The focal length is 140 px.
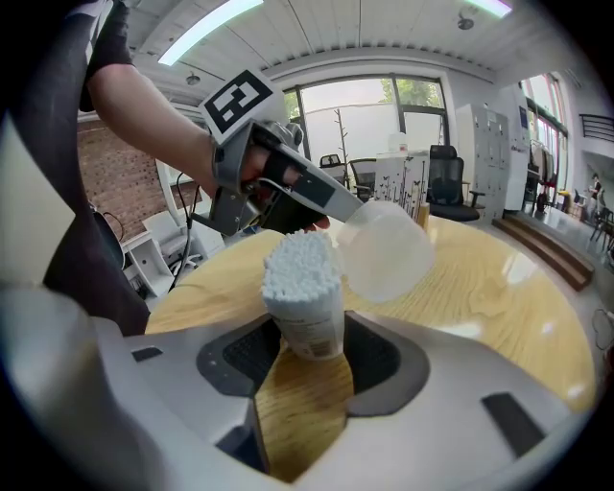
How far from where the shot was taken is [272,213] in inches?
6.31

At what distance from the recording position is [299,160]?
0.114 metres

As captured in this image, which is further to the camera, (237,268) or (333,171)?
(333,171)

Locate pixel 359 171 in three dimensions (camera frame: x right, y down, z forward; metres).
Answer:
(0.632, -0.909, 1.729)

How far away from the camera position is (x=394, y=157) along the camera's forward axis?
0.203 metres

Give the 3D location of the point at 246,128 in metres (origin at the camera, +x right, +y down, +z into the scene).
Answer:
(-0.052, -0.092, 0.094)

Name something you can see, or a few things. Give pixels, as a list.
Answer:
- cotton swab container (304,288)
- lid (389,250)

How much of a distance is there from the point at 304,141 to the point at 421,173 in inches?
110.65

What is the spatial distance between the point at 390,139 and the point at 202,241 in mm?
3031

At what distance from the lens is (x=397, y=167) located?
204mm

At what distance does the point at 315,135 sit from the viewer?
2301 millimetres

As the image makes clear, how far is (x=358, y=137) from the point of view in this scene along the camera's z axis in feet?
7.049

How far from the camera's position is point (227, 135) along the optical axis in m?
0.095

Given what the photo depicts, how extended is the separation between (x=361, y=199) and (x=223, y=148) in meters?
1.821

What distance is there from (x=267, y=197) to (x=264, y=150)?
1.92 inches

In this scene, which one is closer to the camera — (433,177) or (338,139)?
(433,177)

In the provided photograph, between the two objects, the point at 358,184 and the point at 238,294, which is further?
the point at 358,184

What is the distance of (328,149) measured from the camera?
2.359 m
